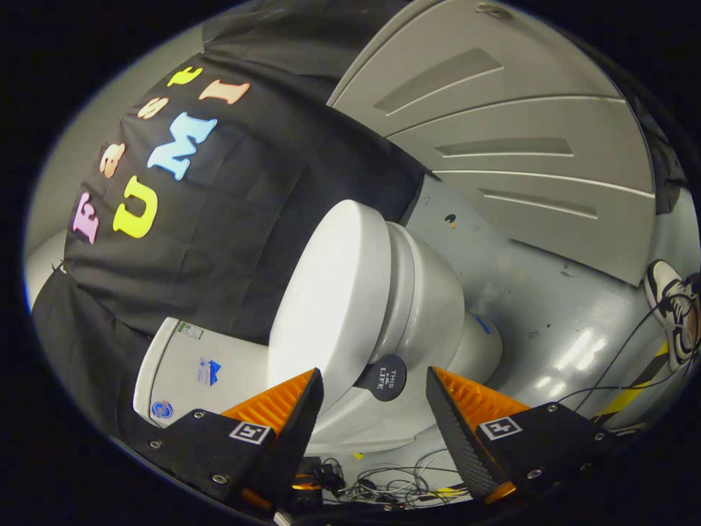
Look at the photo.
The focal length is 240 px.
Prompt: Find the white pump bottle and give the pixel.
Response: White pump bottle not found

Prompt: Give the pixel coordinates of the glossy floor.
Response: x=560, y=321

